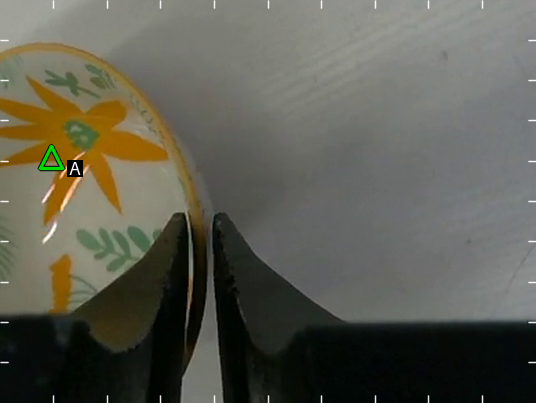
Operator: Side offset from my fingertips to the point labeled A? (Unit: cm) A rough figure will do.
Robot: Roughly 6 cm left for the point labeled A.
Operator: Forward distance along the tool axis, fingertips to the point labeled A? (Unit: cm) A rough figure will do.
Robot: Roughly 5 cm.
